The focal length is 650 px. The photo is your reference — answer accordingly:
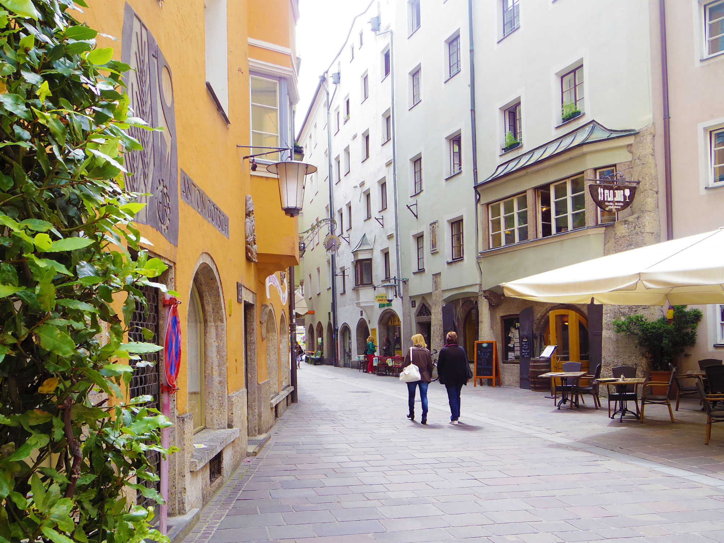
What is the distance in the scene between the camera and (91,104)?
1.80 metres

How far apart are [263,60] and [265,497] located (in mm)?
7449

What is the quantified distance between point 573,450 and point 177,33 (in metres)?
7.28

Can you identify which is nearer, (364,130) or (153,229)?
(153,229)

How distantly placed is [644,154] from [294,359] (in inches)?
392

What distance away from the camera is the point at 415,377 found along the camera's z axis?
40.1ft

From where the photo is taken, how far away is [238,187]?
919 cm

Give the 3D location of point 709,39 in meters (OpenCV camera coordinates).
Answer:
(7.89, -5.27, 14.68)

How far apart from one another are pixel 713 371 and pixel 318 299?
36081mm

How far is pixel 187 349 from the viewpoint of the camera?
7.04 meters

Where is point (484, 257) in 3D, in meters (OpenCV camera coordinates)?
(3.98, -0.45, 21.03)

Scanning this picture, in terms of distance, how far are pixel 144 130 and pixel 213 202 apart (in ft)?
8.92

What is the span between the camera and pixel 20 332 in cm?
144

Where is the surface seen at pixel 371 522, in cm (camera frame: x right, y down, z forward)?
(9, 218, 562)

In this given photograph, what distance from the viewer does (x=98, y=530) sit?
1796 mm

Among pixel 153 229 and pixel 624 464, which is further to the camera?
pixel 624 464

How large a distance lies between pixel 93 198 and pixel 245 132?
8523 mm

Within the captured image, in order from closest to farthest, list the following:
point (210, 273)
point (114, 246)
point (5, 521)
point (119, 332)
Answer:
1. point (5, 521)
2. point (119, 332)
3. point (114, 246)
4. point (210, 273)

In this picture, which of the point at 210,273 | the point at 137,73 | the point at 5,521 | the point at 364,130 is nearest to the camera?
the point at 5,521

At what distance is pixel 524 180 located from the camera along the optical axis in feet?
61.6

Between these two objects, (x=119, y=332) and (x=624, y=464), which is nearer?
(x=119, y=332)

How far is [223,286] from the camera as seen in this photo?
757cm

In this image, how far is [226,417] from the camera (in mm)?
7580
